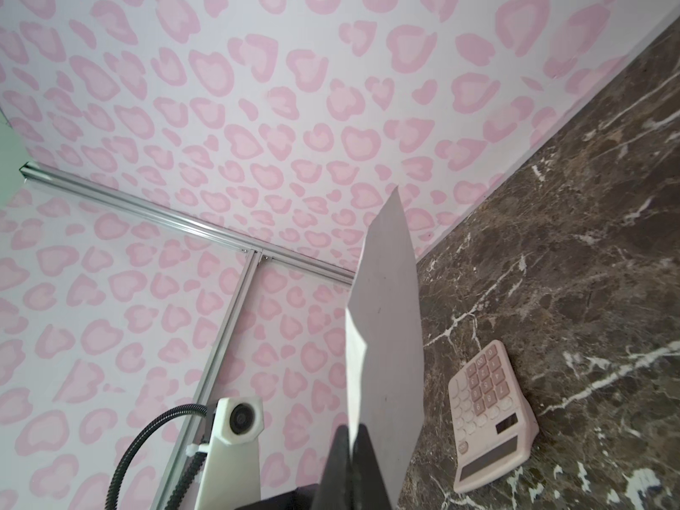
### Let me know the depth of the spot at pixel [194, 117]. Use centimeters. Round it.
55cm.

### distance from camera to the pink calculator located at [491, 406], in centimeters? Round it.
34cm.

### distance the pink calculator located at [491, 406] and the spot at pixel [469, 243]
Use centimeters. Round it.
26cm.

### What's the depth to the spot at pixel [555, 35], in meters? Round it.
0.34m.

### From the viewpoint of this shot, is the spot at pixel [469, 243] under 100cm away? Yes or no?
Yes.

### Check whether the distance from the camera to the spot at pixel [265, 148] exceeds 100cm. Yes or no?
No.

